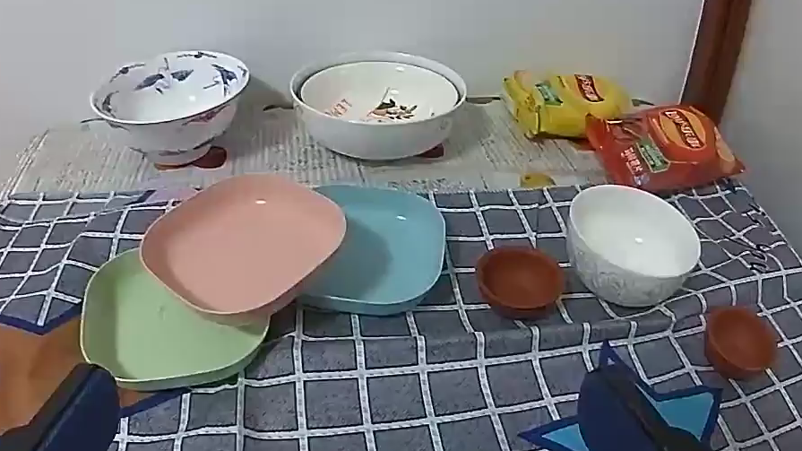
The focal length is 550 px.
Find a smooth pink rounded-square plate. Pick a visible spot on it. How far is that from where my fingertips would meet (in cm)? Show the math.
Where the fingertips would meet: pixel (349, 355), depth ≈ 13.1 cm
Smooth pink rounded-square plate: pixel (237, 250), depth ≈ 43.2 cm
Ahead = object depth - fingertip depth = 43.2 - 13.1 = 30.1 cm
Right of the fingertips ≈ -9.0 cm
Down from the fingertips ≈ -0.4 cm
Total distance = √(ahead² + right² + down²) = √(30.1² + (-9.0)² + (-0.4)²) = 31.4 cm
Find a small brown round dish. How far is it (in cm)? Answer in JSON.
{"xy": [521, 282], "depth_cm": 43.0}
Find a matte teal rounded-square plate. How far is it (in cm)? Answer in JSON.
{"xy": [386, 262], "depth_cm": 46.6}
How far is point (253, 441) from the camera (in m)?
0.329
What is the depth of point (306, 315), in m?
0.413
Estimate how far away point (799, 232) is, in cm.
57.6
